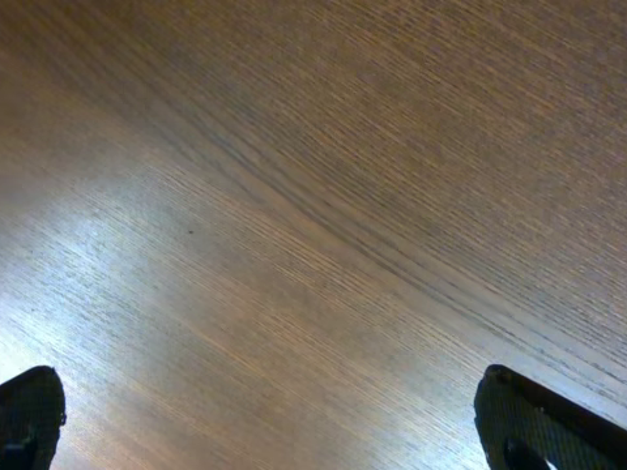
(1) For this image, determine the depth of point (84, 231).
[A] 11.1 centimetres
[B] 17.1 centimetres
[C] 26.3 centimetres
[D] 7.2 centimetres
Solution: C
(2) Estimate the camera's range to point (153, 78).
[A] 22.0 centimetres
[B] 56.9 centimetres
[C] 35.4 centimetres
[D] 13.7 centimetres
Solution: A
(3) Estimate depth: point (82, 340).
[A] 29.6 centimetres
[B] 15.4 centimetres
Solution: A
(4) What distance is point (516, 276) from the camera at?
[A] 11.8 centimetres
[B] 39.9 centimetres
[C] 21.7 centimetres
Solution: C
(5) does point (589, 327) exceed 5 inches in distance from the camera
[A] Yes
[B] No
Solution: A
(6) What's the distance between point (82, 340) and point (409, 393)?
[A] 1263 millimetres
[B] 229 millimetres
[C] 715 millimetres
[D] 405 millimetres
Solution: B
